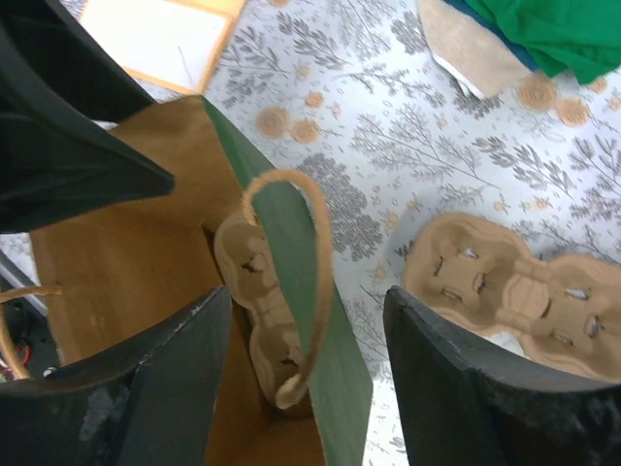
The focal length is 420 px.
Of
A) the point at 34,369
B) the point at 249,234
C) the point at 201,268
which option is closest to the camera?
the point at 201,268

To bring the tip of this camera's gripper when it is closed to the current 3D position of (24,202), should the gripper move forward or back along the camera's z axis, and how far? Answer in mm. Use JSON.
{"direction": "forward", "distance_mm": 27}

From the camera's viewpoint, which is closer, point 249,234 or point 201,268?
point 201,268

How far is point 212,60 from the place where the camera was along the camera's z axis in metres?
0.510

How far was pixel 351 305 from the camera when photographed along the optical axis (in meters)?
0.448

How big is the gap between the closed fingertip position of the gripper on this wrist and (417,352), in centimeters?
5.8

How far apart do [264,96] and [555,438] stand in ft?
1.614

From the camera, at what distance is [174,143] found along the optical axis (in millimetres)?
244

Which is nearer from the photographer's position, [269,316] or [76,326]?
[76,326]

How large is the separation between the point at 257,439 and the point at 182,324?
311 millimetres

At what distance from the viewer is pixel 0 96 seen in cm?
13.6

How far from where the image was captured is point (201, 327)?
4.29 inches

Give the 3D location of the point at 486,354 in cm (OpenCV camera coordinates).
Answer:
(3.5, 2.4, 8.3)

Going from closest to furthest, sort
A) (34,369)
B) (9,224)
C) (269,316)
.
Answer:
(9,224), (269,316), (34,369)

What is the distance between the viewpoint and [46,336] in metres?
0.499

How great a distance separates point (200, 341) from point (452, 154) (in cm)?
40.4

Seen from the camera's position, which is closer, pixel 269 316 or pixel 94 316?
pixel 94 316

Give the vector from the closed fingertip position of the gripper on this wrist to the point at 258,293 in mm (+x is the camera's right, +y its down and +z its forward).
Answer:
(-53, 44, 290)

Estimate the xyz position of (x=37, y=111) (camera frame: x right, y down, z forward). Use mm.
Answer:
(-88, -39, 134)

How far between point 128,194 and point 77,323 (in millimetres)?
88

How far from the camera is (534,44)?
0.382m

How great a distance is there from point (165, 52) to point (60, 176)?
16.24 inches

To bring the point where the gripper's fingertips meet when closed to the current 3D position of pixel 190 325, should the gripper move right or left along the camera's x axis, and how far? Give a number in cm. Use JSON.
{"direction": "left", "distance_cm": 2.7}

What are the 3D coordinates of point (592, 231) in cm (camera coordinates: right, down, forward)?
(28.2, -0.1, 41.8)

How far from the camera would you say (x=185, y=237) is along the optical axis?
0.391 m

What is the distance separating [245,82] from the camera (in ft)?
1.655
